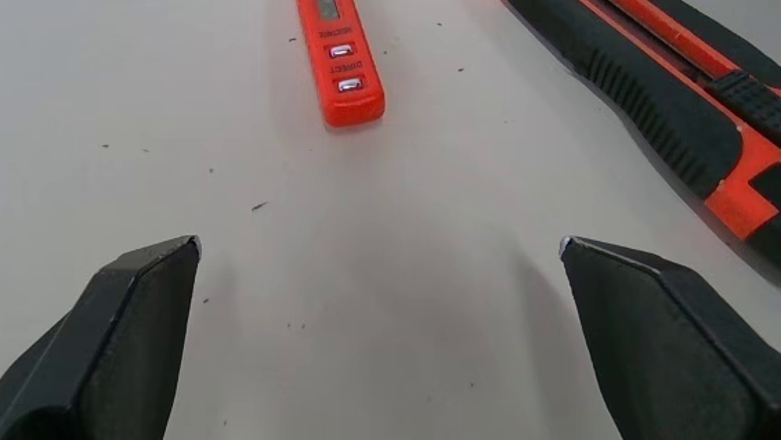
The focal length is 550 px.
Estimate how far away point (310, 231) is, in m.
0.13
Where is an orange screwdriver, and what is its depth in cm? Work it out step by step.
Position in the image: (336, 25)
Edge pixels: (300, 16), (353, 3)
Span in pixels = √((353 − 300)² + (16 − 3)²) = 55 px
Actual span ≈ 1.6 cm
Depth = focal length × actual span ÷ span in pixels = 550 × 1.6 ÷ 55 = 16.0 cm
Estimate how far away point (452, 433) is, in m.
0.11
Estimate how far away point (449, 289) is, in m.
0.12
